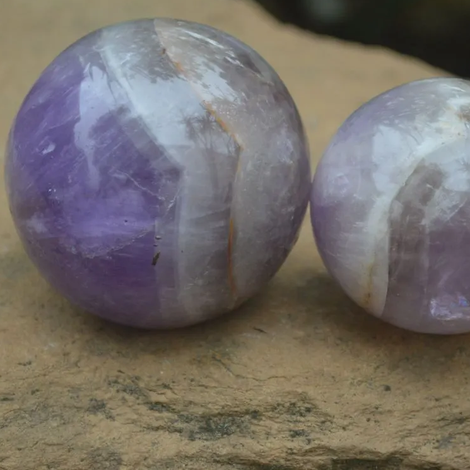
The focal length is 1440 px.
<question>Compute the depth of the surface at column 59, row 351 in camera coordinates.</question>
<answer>around 288 mm</answer>
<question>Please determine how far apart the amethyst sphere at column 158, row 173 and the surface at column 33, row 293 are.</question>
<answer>around 50 mm</answer>
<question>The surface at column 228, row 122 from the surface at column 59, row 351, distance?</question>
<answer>around 59 mm</answer>
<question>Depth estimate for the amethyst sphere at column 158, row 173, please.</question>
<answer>around 270 mm</answer>
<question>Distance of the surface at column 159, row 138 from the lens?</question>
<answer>around 271 mm</answer>
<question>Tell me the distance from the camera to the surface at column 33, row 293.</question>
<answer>around 302 mm</answer>
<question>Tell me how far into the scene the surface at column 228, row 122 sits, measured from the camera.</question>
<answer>around 274 mm</answer>
